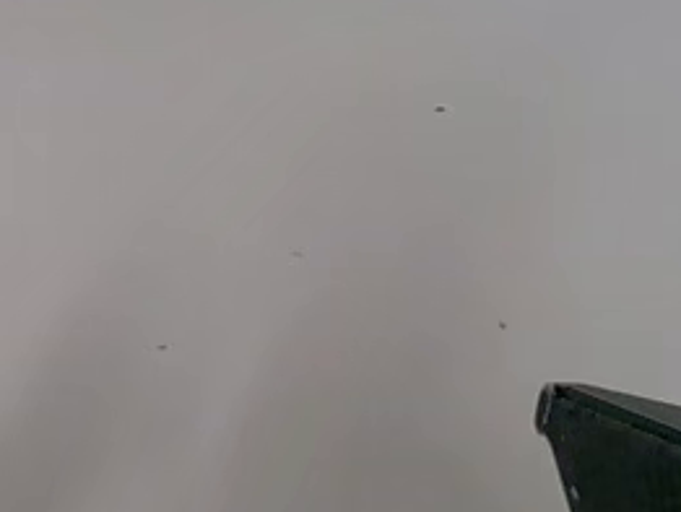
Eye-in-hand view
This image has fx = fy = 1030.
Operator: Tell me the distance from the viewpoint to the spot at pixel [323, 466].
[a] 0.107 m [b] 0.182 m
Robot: b
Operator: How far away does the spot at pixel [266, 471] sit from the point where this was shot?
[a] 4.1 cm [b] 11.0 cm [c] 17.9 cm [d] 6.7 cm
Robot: c
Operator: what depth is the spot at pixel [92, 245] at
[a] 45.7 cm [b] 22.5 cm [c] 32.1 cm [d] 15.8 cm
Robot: b
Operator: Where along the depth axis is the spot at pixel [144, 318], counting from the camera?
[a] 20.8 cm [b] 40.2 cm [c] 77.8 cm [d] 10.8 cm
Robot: a
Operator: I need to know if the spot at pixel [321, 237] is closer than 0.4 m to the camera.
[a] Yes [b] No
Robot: a
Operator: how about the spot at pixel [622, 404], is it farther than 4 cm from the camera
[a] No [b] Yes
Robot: b
